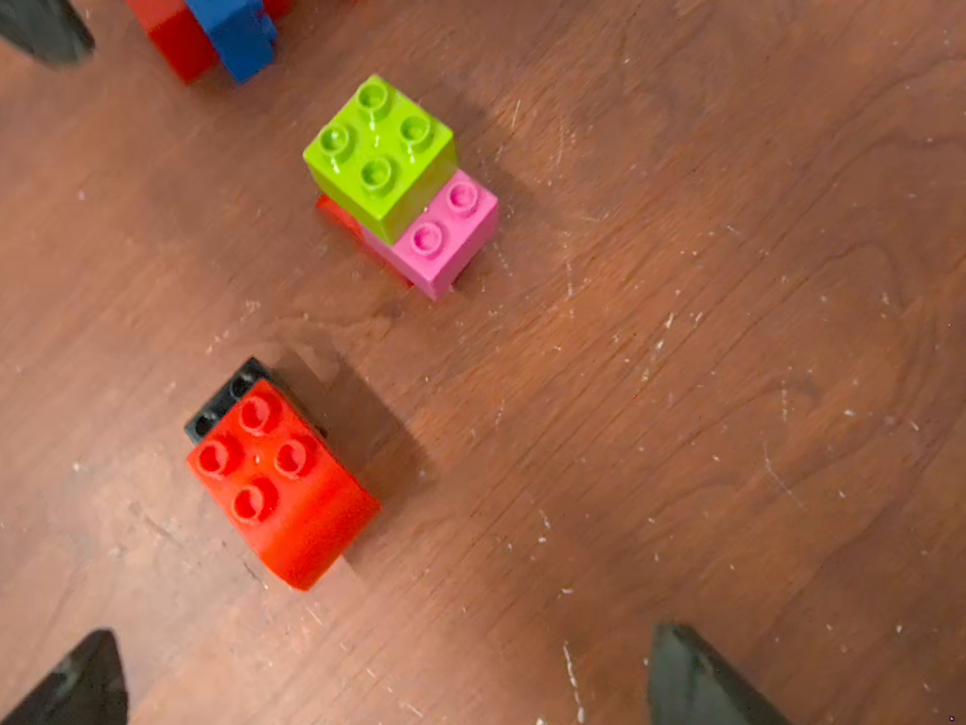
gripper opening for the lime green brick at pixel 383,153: 0.03 m
